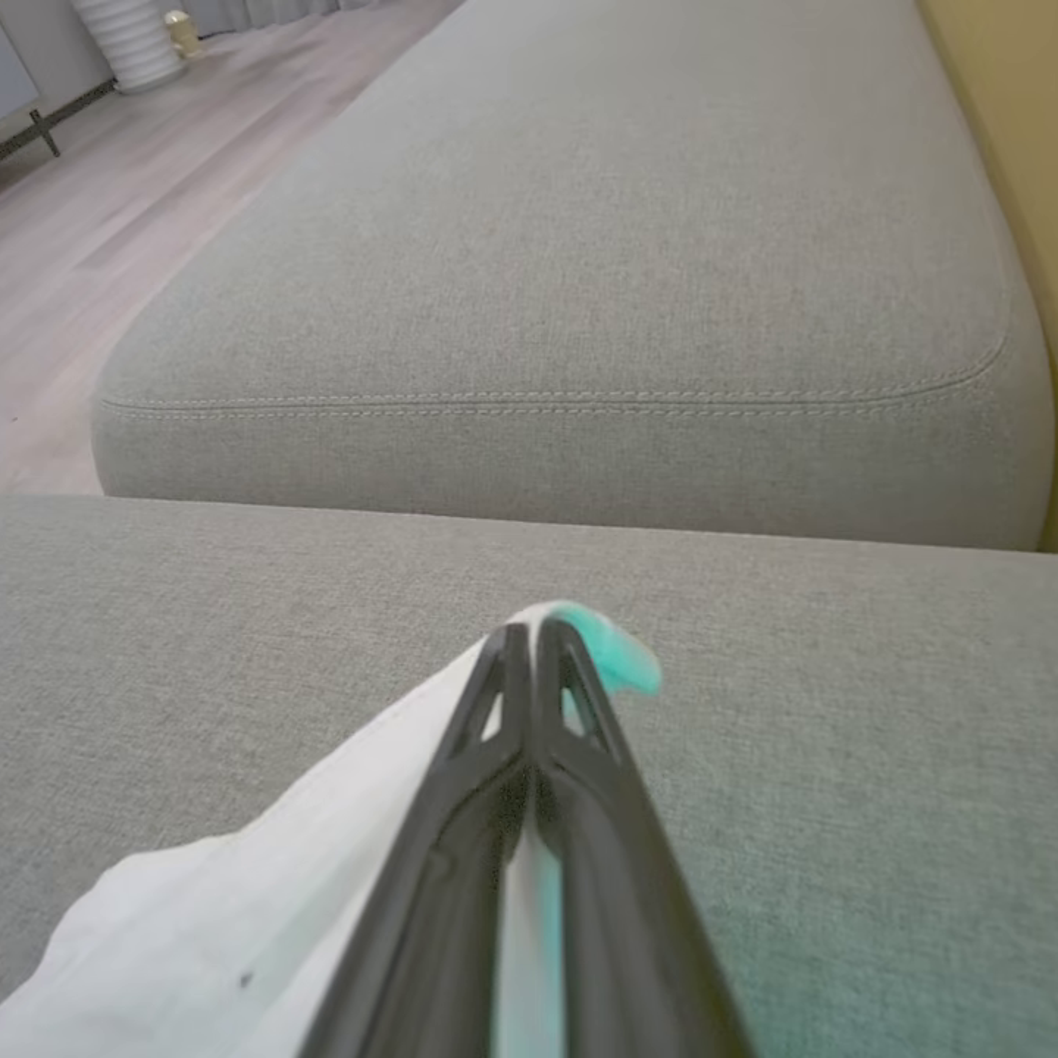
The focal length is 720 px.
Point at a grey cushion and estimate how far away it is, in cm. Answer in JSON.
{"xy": [612, 291], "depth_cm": 36.2}
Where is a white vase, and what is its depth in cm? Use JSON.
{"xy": [153, 71], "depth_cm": 271.7}
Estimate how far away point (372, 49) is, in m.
2.45
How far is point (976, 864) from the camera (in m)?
0.14
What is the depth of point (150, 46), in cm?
267.5
